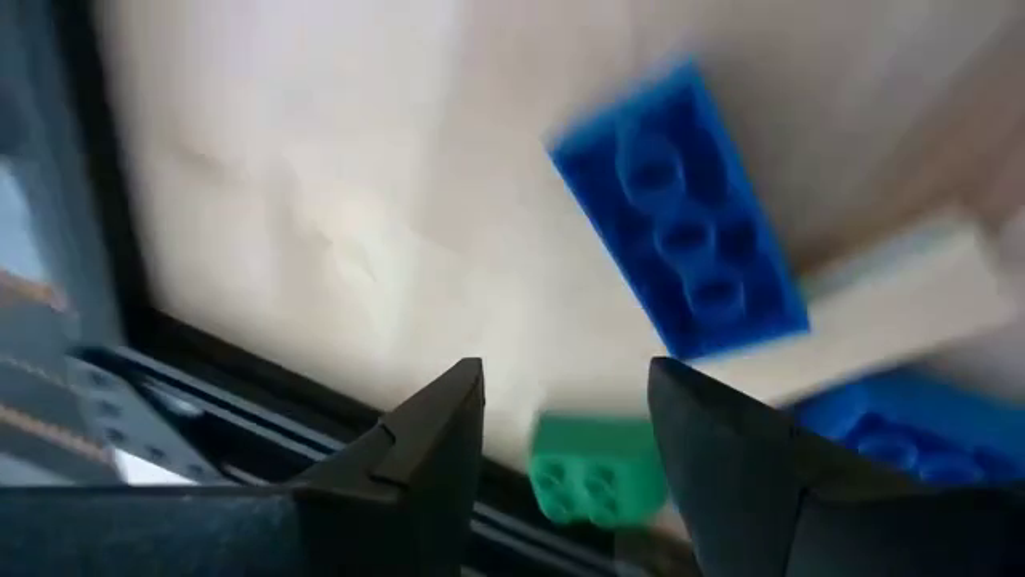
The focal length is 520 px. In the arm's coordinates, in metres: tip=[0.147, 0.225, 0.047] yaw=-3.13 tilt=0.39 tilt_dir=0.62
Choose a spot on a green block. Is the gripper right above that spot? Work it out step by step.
Green block: pixel (601, 470)
Where the gripper would land: (607, 273)
Gap right in the picture ≈ 0.006 m
Gap up in the picture ≈ -0.063 m
Picture right, in the arm's axes = (cos(yaw), sin(yaw)) = (cos(-3.13), sin(-3.13)) = (-1.000, -0.012)
Picture up, in the arm's axes = (-sin(yaw), cos(yaw)) = (0.012, -1.000)
Move = gap right × picture right + gap up × picture up = 0.006 × (-1.000, -0.012) + (-0.063) × (0.012, -1.000) = (-0.007, 0.063) m
Target = tip + move = (0.147, 0.225) + (-0.007, 0.063) = (0.140, 0.288) m
Length of the move = √((-0.007)² + 0.063²) = 0.063 m
Lined up (within 0.02 m)? 0.063 ≥ 0.02, so no
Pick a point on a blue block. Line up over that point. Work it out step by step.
Blue block: pixel (681, 210)
Where the gripper would land: (607, 273)
Gap right in the picture ≈ 0.017 m
Gap up in the picture ≈ 0.032 m
Picture right, in the arm's axes = (cos(yaw), sin(yaw)) = (cos(-3.13), sin(-3.13)) = (-1.000, -0.012)
Picture up, in the arm's axes = (-sin(yaw), cos(yaw)) = (0.012, -1.000)
Move = gap right × picture right + gap up × picture up = 0.017 × (-1.000, -0.012) + 0.032 × (0.012, -1.000) = (-0.017, -0.032) m
Target = tip + move = (0.147, 0.225) + (-0.017, -0.032) = (0.130, 0.193) m
Length of the move = √((-0.017)² + (-0.032)²) = 0.036 m
Lined up before moving (within 0.02 m)? 0.036 ≥ 0.02, so no
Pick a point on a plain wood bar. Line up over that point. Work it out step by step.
Plain wood bar: pixel (897, 305)
Where the gripper would land: (607, 273)
Gap right in the picture ≈ 0.067 m
Gap up in the picture ≈ 0.010 m (measured parallel to the ground, though from here the point appears below the landing spot)
Picture right, in the arm's axes = (cos(yaw), sin(yaw)) = (cos(-3.13), sin(-3.13)) = (-1.000, -0.012)
Picture up, in the arm's axes = (-sin(yaw), cos(yaw)) = (0.012, -1.000)
Move = gap right × picture right + gap up × picture up = 0.067 × (-1.000, -0.012) + 0.010 × (0.012, -1.000) = (-0.067, -0.011) m
Target = tip + move = (0.147, 0.225) + (-0.067, -0.011) = (0.080, 0.214) m
Length of the move = √((-0.067)² + (-0.011)²) = 0.068 m
Lined up before moving (within 0.02 m)? 0.068 ≥ 0.02, so no
